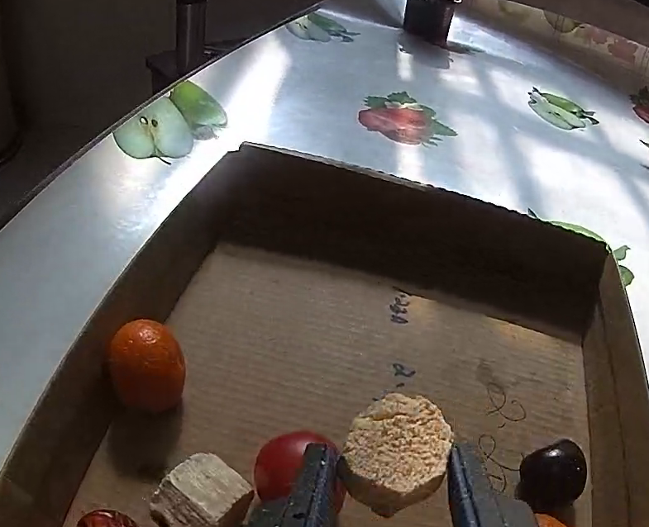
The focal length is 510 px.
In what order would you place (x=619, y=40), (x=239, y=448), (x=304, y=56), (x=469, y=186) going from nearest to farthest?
(x=239, y=448) < (x=469, y=186) < (x=304, y=56) < (x=619, y=40)

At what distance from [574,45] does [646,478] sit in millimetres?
583

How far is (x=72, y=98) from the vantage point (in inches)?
63.47

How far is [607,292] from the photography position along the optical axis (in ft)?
0.723

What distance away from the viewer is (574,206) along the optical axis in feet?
1.054

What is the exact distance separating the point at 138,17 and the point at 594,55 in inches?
51.83

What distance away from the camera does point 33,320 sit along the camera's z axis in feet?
0.648

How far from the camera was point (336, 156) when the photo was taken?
32.7 centimetres

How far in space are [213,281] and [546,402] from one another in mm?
160

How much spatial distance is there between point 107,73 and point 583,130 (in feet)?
5.071

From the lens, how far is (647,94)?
1.740 ft

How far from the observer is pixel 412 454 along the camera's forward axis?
0.111 m

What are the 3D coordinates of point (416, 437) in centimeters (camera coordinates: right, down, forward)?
(2.1, 4.1, 11.5)

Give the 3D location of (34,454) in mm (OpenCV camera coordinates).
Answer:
(-95, 56, 135)

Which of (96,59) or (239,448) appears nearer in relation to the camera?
(239,448)

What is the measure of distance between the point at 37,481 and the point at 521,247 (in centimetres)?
23.4

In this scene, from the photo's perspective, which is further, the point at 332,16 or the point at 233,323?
the point at 332,16

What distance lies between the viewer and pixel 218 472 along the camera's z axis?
14.0 cm

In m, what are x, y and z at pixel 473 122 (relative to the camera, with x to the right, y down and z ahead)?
(0.117, -0.117, 0.391)

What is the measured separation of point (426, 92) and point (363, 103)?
0.072 meters

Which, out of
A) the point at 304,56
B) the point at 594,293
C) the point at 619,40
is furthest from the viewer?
the point at 619,40

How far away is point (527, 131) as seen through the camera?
39.8cm
